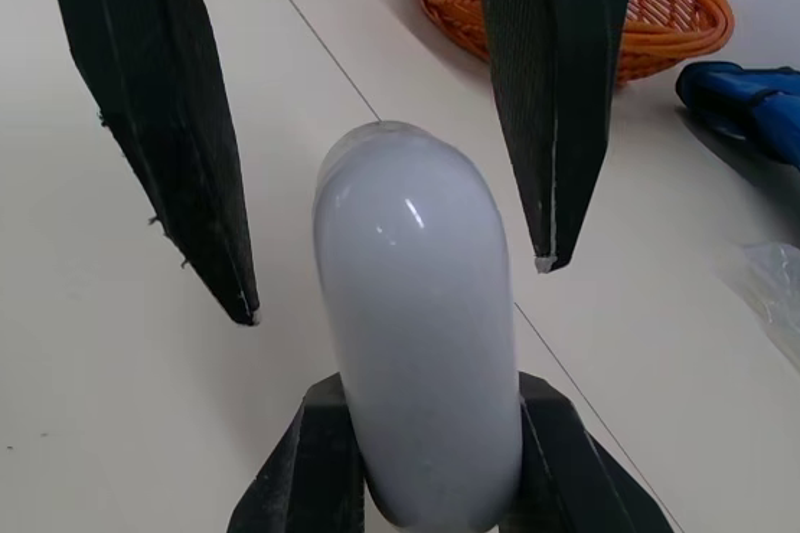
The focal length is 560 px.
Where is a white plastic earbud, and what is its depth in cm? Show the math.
Position in the image: (408, 228)
Endpoints: (336, 346), (511, 317)
Size in pixels = √((511 − 336)² + (346 − 317)²) = 177 px
Actual size ≈ 2.1 cm
Distance from the camera = focal length × actual size ÷ size in pixels = 560 × 2.1 ÷ 177 = 6.6 cm
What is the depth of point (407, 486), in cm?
6.9
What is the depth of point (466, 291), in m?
0.062
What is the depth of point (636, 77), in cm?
43.3
